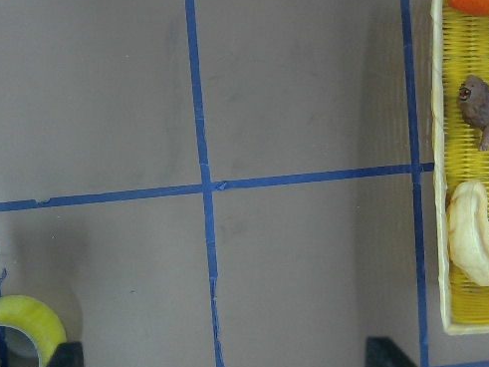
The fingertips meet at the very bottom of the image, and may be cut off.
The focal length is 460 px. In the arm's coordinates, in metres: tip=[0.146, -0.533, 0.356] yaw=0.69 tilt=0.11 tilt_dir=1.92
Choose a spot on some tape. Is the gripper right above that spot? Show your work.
Tape: at (24, 314)
Where the gripper would land: (190, 234)
Gap right in the image ≈ -0.173 m
Gap up in the image ≈ -0.075 m
Image right, in the arm's axes = (cos(yaw), sin(yaw)) = (cos(0.69), sin(0.69)) = (0.771, 0.637)
Image up, in the arm's axes = (-sin(yaw), cos(yaw)) = (-0.637, 0.771)
Move = gap right · image right + gap up · image up = -0.173 · (0.771, 0.637) + (-0.075) · (-0.637, 0.771) = (-0.086, -0.168) m
New position = tip + move = (0.146, -0.533) + (-0.086, -0.168) = (0.060, -0.701) m
Distance to move = √((-0.086)² + (-0.168)²) = 0.189 m
Lined up (within 0.02 m)? 0.189 ≥ 0.02, so no
